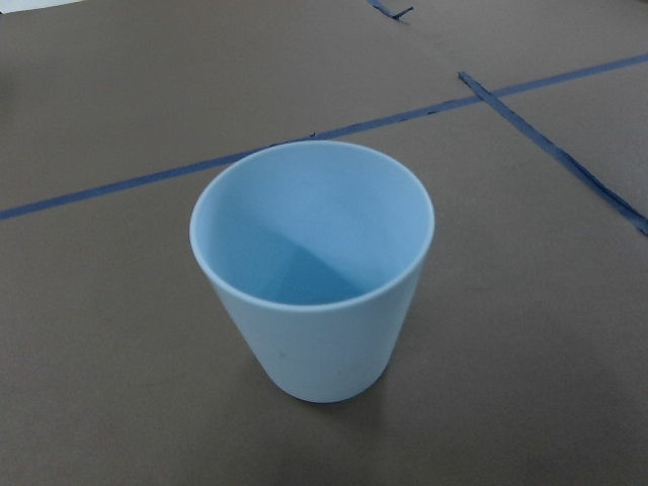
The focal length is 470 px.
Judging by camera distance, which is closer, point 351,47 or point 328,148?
point 328,148

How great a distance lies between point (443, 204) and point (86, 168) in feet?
0.783

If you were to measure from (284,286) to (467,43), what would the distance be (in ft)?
1.050

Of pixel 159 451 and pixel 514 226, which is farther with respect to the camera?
pixel 514 226

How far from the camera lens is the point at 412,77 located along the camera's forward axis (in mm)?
379

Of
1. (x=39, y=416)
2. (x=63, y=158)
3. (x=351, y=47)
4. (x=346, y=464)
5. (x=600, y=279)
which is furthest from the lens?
(x=351, y=47)

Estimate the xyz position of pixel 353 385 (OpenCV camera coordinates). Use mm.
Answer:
(12, 55, 187)

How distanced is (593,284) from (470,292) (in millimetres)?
60

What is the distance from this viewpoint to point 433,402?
194 mm

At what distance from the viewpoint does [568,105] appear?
337 millimetres

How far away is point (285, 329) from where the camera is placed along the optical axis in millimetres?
145

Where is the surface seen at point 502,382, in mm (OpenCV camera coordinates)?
(75, 57, 198)

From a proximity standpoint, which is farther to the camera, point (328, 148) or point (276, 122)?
point (276, 122)

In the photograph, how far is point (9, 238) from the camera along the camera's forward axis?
27.9 centimetres

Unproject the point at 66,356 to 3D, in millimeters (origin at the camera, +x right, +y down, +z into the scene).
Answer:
(-121, 52, 220)

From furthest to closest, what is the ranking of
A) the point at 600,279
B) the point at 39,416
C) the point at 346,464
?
1. the point at 600,279
2. the point at 39,416
3. the point at 346,464

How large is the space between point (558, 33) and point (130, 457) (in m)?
0.457

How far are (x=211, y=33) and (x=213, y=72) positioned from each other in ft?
0.274

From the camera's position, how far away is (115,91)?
394 mm

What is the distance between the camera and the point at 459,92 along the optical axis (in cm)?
35.8

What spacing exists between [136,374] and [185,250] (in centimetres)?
7.5

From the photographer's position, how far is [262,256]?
0.192m

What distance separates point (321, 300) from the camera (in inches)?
8.65
